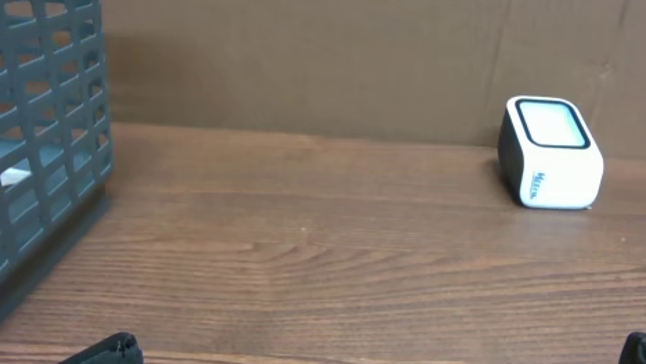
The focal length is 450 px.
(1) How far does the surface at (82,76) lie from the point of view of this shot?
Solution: The depth is 0.367 m.
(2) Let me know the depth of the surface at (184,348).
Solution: It's about 0.303 m away.
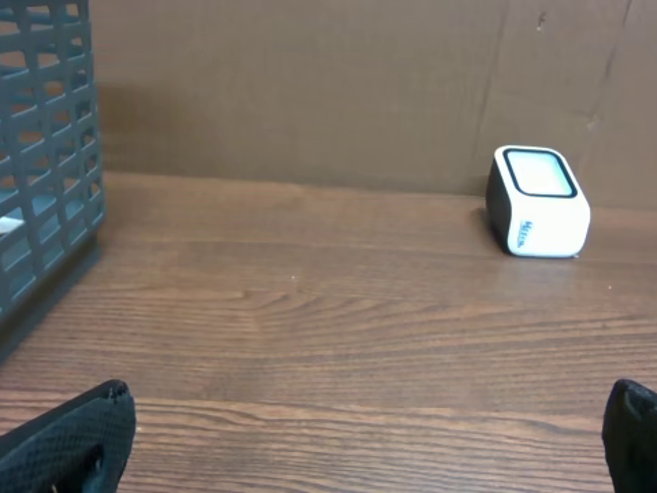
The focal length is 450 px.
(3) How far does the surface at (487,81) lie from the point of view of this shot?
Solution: The depth is 0.546 m.
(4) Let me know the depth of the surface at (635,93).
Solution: It's about 0.536 m away.
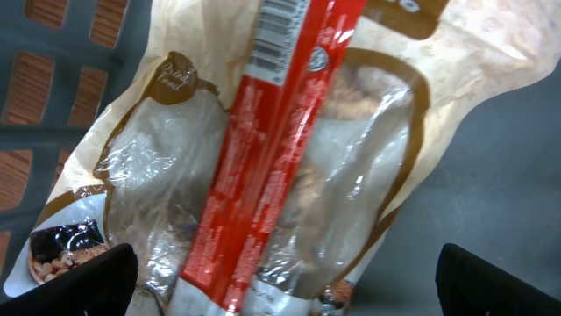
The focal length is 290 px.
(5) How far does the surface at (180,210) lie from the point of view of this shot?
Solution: The depth is 0.117 m.
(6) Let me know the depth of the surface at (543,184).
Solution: It's about 0.116 m away.
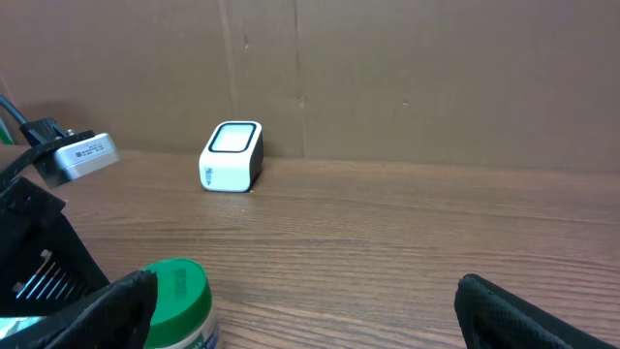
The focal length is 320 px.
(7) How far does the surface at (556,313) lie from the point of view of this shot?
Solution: The depth is 0.289 m.
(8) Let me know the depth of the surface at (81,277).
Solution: It's about 0.213 m away.
